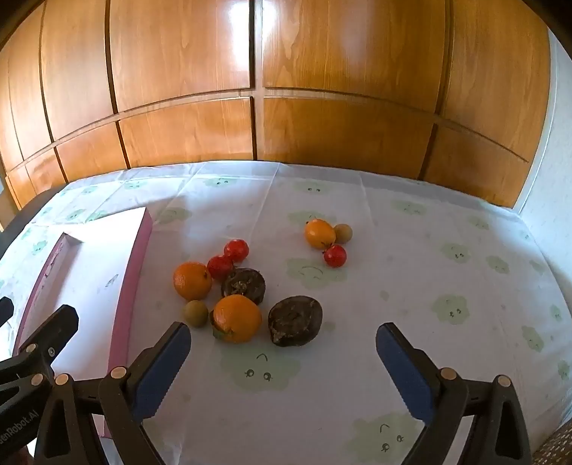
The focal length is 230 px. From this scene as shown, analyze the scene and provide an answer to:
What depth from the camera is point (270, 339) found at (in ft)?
0.618

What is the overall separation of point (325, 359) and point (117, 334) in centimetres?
18.6

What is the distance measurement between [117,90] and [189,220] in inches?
17.73

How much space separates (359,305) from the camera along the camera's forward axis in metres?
0.221

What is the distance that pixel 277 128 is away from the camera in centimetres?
44.9

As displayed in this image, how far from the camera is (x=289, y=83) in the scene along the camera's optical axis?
0.385 meters

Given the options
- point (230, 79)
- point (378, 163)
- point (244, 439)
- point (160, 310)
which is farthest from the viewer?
point (378, 163)

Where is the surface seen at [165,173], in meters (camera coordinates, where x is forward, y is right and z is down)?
(0.450, -0.262, -0.135)

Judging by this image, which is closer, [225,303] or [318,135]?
[225,303]

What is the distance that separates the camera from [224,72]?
375 millimetres

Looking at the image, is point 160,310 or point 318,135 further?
point 318,135

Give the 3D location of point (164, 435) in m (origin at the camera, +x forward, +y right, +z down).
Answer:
(0.108, -0.094, 0.153)

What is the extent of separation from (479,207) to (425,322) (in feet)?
1.355

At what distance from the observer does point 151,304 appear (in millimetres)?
204

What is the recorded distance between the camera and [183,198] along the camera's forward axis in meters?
0.362

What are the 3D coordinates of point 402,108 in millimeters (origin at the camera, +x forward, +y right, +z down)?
(380, 233, -258)

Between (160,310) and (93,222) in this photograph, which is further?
(93,222)

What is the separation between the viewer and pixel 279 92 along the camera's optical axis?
1.322ft

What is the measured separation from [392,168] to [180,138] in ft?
1.588

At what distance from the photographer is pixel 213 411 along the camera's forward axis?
0.132 meters

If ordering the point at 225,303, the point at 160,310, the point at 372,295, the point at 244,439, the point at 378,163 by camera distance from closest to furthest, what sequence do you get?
the point at 244,439
the point at 225,303
the point at 160,310
the point at 372,295
the point at 378,163

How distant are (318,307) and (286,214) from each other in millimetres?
176

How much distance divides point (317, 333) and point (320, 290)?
0.063 m
